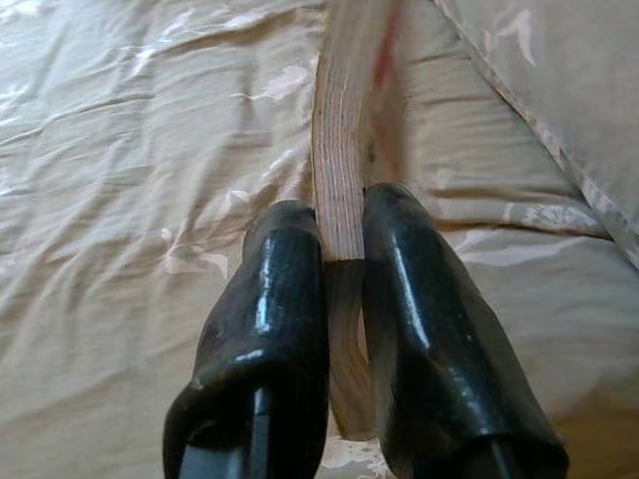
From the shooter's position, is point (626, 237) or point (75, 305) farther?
point (75, 305)

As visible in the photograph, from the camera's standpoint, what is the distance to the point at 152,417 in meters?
0.361

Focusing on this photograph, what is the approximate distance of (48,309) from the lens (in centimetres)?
43.2

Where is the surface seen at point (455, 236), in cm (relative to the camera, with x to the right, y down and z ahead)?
(12.4, -0.2, 40.3)

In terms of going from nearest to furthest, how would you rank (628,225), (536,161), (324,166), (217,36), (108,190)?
(324,166) → (628,225) → (536,161) → (108,190) → (217,36)

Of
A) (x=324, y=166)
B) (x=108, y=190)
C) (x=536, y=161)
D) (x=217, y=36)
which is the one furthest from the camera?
(x=217, y=36)

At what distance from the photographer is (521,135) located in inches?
17.88

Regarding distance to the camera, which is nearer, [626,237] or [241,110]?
[626,237]

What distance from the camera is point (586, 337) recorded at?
32.9cm

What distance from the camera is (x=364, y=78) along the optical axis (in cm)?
10.0

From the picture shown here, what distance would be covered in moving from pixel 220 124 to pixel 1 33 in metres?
0.482

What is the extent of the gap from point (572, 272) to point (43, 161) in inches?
23.45

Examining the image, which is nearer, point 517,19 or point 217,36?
point 517,19

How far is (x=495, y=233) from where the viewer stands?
39.6cm

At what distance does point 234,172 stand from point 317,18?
0.283 metres

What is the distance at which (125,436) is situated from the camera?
1.172 feet

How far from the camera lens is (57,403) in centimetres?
38.1

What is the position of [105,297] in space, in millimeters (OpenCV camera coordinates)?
(-206, 56, 428)

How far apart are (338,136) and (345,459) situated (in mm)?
291

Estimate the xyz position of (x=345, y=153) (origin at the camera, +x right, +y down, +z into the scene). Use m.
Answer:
(0.005, -0.018, 0.092)

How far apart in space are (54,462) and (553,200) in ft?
1.569

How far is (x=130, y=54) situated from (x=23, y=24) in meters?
0.242

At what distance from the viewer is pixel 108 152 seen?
0.542 metres
